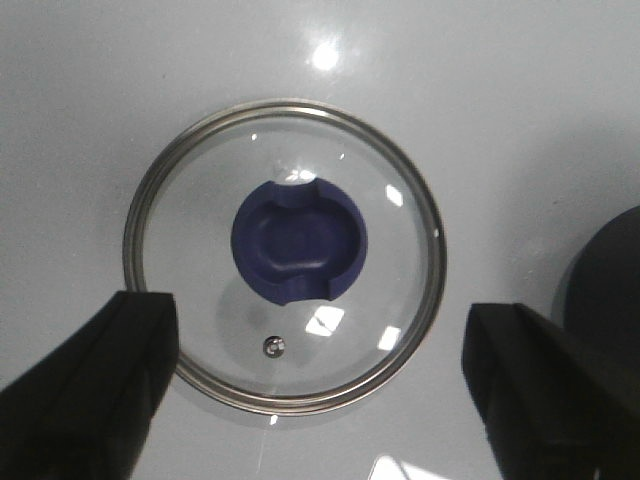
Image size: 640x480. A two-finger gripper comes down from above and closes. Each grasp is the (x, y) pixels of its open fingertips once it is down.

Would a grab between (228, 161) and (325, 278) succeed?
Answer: No

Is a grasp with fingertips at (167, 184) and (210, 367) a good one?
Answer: No

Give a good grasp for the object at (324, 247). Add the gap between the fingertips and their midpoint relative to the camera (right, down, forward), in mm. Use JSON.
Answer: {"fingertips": [[230, 192], [361, 297]], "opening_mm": 83, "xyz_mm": [-12, 14, 243]}

